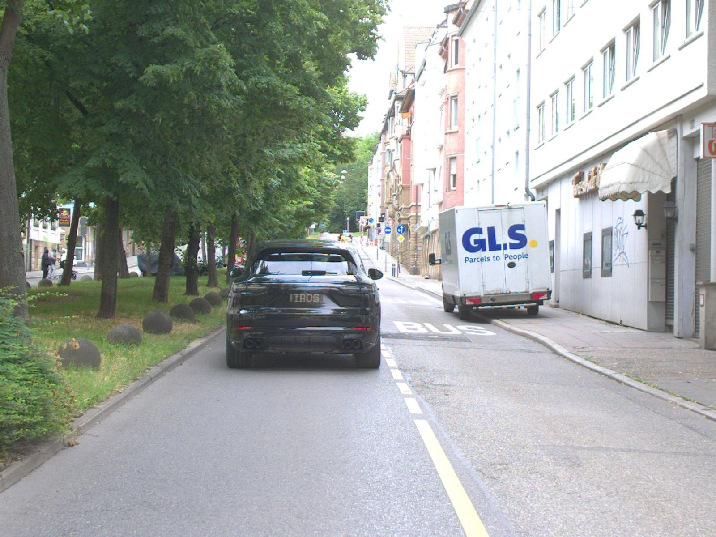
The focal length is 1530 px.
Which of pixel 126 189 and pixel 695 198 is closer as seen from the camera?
pixel 126 189

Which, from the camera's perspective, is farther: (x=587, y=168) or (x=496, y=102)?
(x=496, y=102)

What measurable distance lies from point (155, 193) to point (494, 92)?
45.0 metres

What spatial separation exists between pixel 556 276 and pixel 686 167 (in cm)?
909

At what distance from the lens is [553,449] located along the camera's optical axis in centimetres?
1231

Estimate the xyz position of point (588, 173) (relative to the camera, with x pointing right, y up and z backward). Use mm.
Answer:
(5765, 2355, -38372)

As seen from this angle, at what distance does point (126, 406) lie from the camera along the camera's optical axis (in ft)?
46.9

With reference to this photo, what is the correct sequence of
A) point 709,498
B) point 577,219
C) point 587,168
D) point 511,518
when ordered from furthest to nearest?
point 577,219 → point 587,168 → point 709,498 → point 511,518

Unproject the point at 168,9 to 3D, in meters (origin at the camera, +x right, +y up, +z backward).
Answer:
(-3.06, 4.15, -24.72)

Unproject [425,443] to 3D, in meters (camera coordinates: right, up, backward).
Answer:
(0.54, -1.41, -12.39)

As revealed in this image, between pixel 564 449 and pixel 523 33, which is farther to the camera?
pixel 523 33

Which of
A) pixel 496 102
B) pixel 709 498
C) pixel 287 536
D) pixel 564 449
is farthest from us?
pixel 496 102

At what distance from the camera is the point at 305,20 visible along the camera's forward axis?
26721mm

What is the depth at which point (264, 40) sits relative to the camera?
93.6ft

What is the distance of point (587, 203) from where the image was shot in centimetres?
3844

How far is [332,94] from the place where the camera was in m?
28.3

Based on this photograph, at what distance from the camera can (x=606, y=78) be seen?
119 ft

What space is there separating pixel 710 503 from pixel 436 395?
302 inches

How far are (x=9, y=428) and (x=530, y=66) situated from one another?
1831 inches

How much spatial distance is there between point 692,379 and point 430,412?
7147mm

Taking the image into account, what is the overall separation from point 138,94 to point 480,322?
49.8 ft

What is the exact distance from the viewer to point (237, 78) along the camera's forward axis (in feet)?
76.5

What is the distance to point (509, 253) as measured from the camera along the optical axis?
36455 mm
